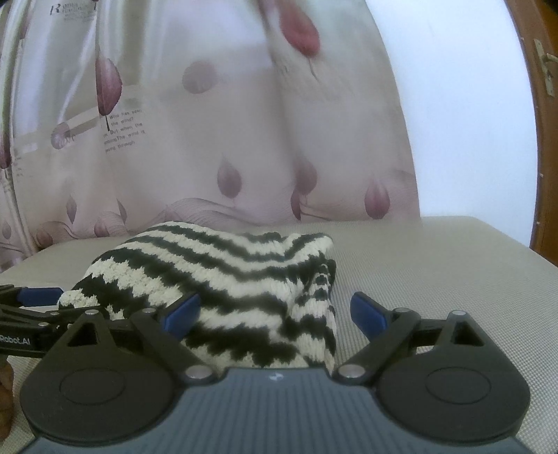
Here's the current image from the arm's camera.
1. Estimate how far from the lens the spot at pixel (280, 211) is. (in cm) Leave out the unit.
53.5
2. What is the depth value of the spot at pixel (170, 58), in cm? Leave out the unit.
44.4
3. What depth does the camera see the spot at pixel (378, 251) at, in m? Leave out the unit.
0.354
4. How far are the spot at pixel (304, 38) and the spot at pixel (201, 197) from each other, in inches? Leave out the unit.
15.3
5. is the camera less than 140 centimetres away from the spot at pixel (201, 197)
yes
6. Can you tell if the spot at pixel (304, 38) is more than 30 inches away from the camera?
no
